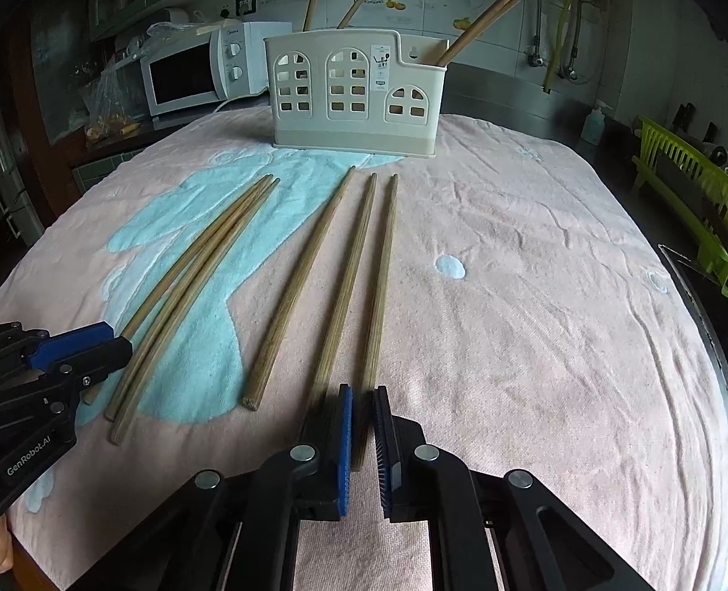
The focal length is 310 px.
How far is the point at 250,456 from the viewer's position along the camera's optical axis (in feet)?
0.352

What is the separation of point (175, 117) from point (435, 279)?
3.141 ft

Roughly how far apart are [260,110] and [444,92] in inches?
27.16

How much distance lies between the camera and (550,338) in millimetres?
151

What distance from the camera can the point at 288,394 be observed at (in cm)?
12.8

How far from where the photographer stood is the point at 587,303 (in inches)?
6.72

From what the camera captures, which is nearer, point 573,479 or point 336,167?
point 573,479

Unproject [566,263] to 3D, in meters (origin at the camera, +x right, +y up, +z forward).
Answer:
(0.154, 0.027, 0.197)

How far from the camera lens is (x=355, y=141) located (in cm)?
31.1

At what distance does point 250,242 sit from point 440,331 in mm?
139

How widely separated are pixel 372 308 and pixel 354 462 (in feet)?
0.264

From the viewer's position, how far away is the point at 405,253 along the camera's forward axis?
0.639ft

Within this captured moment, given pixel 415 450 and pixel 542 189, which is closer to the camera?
pixel 415 450

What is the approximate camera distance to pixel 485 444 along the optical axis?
112 mm

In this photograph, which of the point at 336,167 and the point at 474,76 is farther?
the point at 474,76

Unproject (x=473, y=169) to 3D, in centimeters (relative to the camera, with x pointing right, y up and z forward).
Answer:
(11.9, 13.9, 30.1)

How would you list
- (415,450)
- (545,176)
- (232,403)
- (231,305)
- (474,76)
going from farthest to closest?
(474,76)
(545,176)
(231,305)
(232,403)
(415,450)

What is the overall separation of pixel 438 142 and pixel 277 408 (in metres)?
0.372

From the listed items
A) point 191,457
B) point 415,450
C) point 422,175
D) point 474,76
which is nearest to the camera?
point 415,450

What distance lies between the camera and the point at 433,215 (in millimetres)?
226

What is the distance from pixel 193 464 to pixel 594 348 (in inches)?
8.76

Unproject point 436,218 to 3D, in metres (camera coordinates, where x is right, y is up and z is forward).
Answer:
(0.055, 0.059, 0.223)

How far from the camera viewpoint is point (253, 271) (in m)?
0.183
